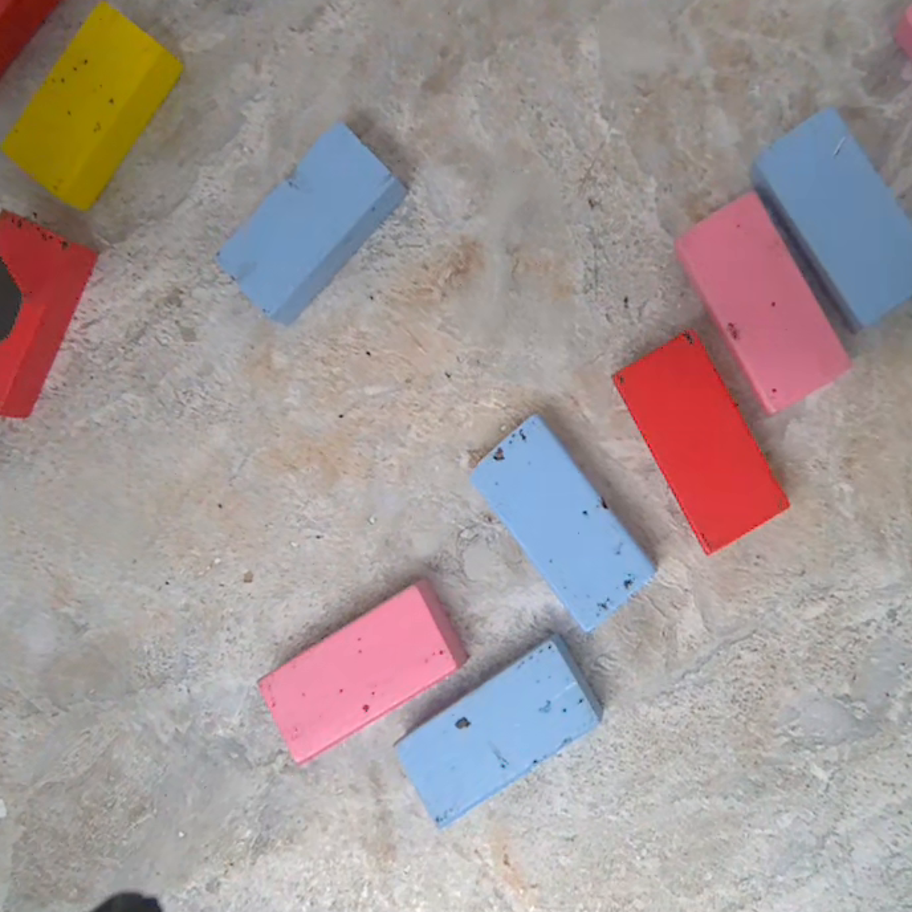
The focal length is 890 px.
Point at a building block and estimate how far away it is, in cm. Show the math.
Position in the image: (561, 520)
Opposite edges: (500, 444), (623, 604)
Size in pixels = √((623 - 500)² + (604 - 444)²) = 202 px
Real size ≈ 6.0 cm
Distance = focal length · real size / size in pixels = 890 · 6.0 / 202 = 26.4 cm
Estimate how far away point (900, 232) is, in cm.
27.0
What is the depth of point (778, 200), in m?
0.277
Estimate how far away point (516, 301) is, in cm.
29.9
